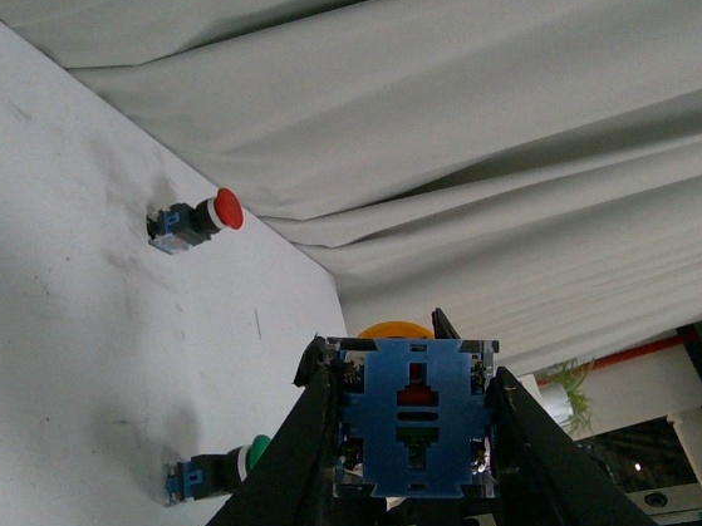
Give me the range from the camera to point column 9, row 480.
251 millimetres, roughly.

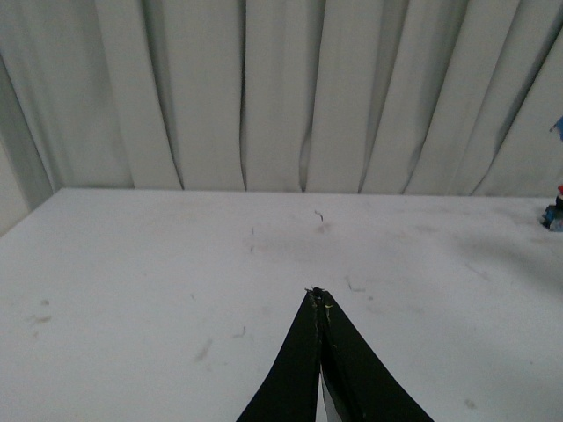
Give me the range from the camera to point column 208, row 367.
361 millimetres, roughly.

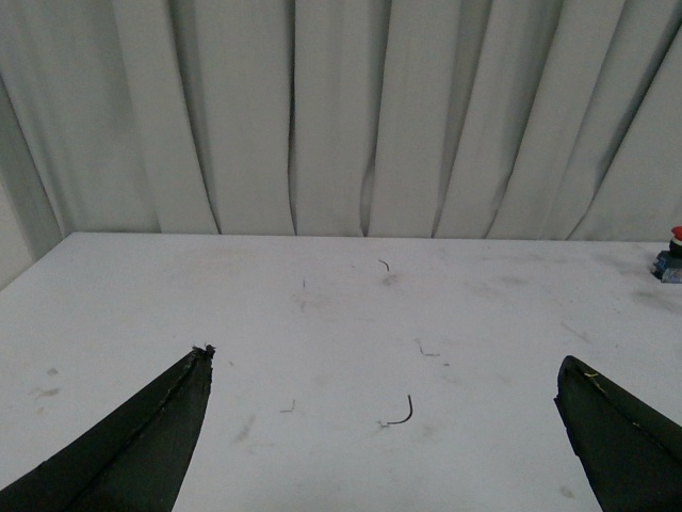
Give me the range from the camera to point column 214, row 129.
577 millimetres, roughly.

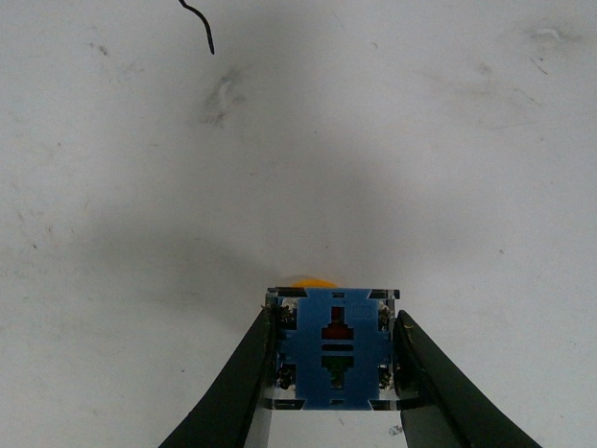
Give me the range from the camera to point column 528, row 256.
181 millimetres, roughly.

